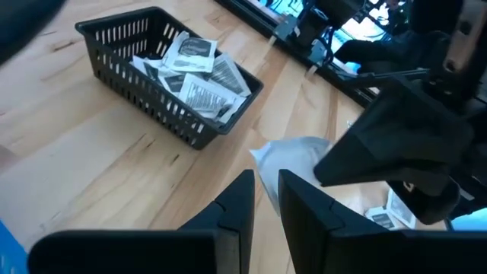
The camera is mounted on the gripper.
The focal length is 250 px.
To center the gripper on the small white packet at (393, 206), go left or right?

right

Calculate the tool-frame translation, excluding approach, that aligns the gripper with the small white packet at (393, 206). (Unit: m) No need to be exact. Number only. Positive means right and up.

0.21, -0.16

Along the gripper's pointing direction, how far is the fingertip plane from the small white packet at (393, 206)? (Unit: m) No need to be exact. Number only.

0.21

